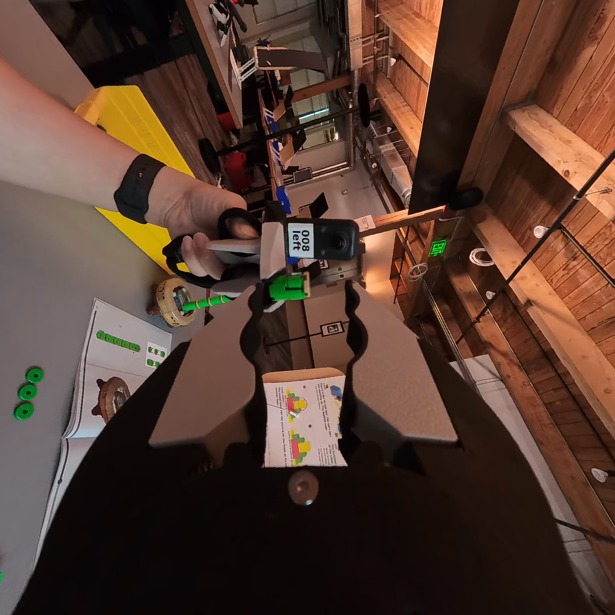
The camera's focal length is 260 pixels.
I want to know how far pixel column 62, row 22 is from the camera. I need it in m. Format: JSON -> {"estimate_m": 1.35}
Taking depth into account, what's the distance between pixel column 455, row 553 and pixel column 566, row 383? I need it in m. Format: JSON -> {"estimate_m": 4.25}
the depth at pixel column 455, row 553? I need it in m. Format: JSON -> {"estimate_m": 0.04}
